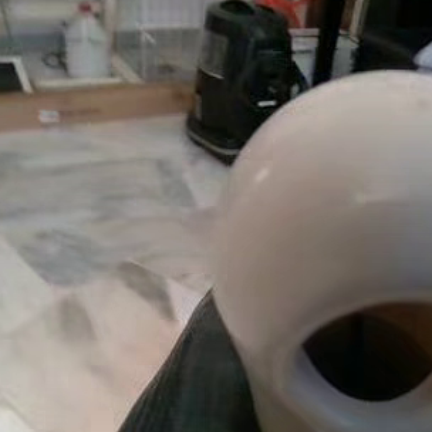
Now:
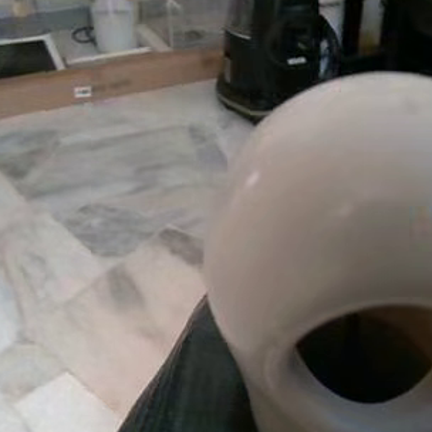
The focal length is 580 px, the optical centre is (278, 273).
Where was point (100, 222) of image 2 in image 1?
[57, 249]
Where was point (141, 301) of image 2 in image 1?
[93, 335]
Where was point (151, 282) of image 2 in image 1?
[104, 314]
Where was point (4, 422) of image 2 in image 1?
out of view
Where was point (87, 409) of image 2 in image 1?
out of view
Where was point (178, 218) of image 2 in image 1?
[137, 250]
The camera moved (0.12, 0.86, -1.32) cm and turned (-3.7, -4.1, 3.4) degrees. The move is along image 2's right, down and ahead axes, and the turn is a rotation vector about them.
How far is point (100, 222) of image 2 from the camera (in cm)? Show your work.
Same point in image 1: (57, 249)
Lens distortion: small
With the camera's turn undone = (57, 249) rotated by (3.7, 4.1, -3.4) degrees = (100, 224)
Shift in y = 224 - 222 = 2 px, too small to triangulate
Depth by eye ≈ 136.0 cm
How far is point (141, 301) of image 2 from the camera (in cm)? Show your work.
Same point in image 1: (93, 335)
Lens distortion: small
With the camera's turn undone = (93, 335) rotated by (3.7, 4.1, -3.4) degrees = (141, 306)
Shift in y = 306 - 301 = 5 px, too small to triangulate
Depth by eye ≈ 117.6 cm
